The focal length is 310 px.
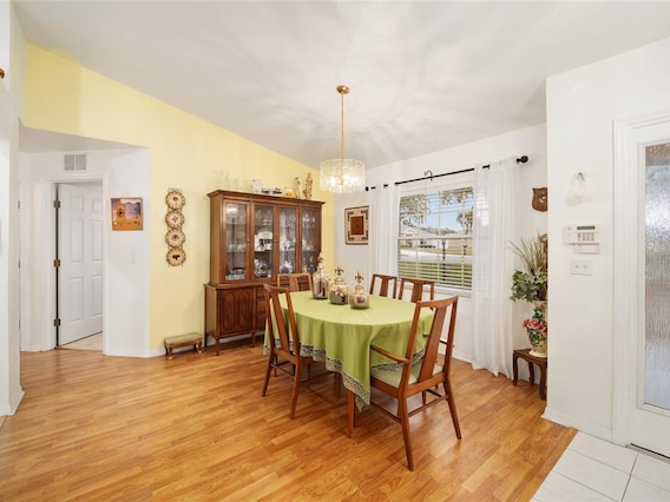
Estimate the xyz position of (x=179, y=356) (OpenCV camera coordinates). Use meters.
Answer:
(-1.78, 1.21, 3.50)

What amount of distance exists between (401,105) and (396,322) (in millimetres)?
1999

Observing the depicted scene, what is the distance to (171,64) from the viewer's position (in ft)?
9.06

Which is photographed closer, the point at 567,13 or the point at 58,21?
the point at 567,13

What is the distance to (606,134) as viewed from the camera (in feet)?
6.92

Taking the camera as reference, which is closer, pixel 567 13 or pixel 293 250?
pixel 567 13

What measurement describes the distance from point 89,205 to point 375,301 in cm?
407

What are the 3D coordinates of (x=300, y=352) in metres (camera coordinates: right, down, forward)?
(-0.27, 0.77, 2.34)

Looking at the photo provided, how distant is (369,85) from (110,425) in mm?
3257

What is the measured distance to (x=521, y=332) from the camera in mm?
3058

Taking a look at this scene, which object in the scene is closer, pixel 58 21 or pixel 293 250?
pixel 58 21

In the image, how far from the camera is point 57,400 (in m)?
2.47

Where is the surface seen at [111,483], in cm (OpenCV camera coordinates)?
(-119, 124, 162)

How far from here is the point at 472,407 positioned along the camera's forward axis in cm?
249

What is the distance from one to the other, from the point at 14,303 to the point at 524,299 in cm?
439

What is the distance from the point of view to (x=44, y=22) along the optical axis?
2.43 m

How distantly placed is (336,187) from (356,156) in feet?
5.49

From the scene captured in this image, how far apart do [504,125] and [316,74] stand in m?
1.83

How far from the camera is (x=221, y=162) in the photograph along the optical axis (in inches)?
155

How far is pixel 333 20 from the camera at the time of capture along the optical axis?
6.66ft

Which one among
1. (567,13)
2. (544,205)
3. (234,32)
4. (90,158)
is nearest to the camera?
(567,13)

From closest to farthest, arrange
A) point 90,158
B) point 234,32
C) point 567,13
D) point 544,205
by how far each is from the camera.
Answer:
point 567,13
point 234,32
point 544,205
point 90,158

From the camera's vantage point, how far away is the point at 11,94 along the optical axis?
225 centimetres
